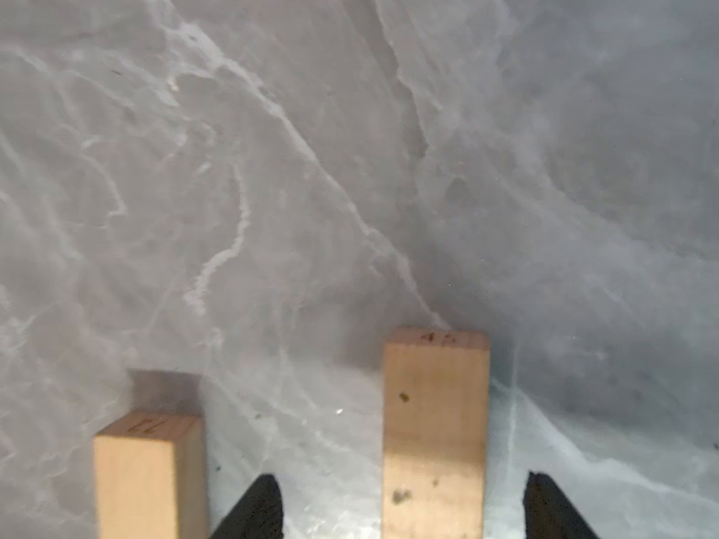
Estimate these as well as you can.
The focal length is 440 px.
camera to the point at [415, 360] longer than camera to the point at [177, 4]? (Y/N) N
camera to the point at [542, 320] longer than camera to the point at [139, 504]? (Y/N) N
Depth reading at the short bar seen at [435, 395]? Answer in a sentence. The range from the camera to the short bar seen at [435, 395] is 10.5 cm.
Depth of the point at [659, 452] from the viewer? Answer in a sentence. By my estimate, the point at [659, 452] is 10.6 cm from the camera.
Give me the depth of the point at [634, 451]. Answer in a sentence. The distance from the camera to the point at [634, 451] comes out to 10.8 cm.
